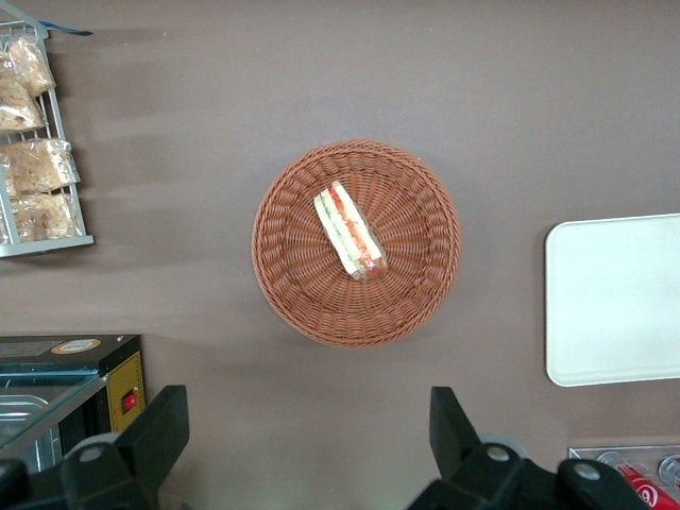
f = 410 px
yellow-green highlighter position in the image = yellow-green highlighter not visible
